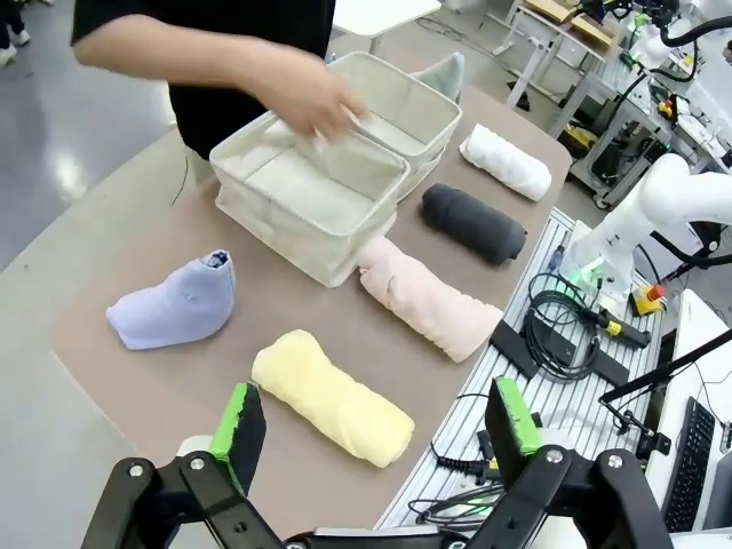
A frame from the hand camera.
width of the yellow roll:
8.5 centimetres.
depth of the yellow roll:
52.8 centimetres.
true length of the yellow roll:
23.0 centimetres.
